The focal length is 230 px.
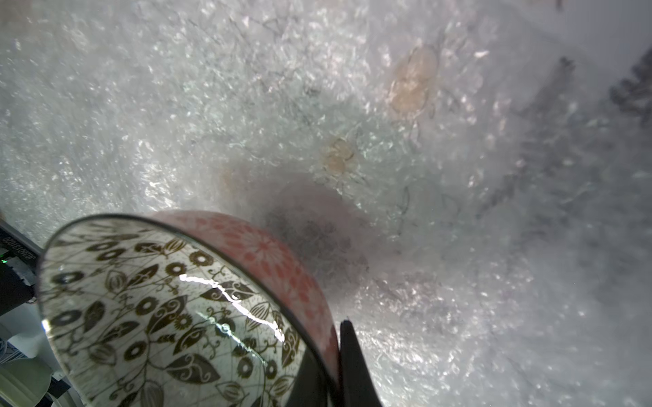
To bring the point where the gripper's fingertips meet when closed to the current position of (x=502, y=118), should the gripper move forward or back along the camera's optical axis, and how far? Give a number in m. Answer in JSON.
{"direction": "back", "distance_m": 0.023}

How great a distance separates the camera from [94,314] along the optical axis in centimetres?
9.7

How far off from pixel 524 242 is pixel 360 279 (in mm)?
69

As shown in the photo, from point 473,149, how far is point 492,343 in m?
0.088

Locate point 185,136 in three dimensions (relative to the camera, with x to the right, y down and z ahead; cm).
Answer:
(-7.5, -3.3, 11.9)

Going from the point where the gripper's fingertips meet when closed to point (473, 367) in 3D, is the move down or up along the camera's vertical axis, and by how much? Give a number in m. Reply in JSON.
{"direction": "down", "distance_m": 0.027}

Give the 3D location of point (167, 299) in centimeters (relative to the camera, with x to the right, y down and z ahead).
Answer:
(-8.3, 4.5, 11.6)

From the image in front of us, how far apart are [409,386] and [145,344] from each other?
0.481ft

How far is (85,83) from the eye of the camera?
127 millimetres

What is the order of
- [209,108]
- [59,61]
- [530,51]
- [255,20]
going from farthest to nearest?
[59,61]
[209,108]
[255,20]
[530,51]

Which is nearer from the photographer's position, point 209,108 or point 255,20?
point 255,20

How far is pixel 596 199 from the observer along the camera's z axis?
0.072 metres

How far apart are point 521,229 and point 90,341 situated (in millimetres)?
179

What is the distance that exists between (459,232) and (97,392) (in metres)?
0.165

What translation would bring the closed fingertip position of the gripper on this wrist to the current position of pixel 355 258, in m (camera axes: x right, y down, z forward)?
(0.012, -0.026, 0.018)

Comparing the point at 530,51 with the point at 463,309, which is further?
the point at 463,309

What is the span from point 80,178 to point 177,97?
0.420 ft

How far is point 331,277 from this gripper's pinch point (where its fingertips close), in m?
0.032

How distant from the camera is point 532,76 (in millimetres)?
66

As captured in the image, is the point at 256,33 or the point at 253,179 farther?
the point at 253,179

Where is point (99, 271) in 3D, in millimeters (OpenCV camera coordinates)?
(-94, 25, 93)

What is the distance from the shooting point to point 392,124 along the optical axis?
0.083 m

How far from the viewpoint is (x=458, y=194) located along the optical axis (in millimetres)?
86

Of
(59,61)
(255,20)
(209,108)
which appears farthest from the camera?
(59,61)

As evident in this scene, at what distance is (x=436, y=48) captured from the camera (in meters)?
0.071

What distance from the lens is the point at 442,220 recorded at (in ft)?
0.300

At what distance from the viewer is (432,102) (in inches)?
3.02
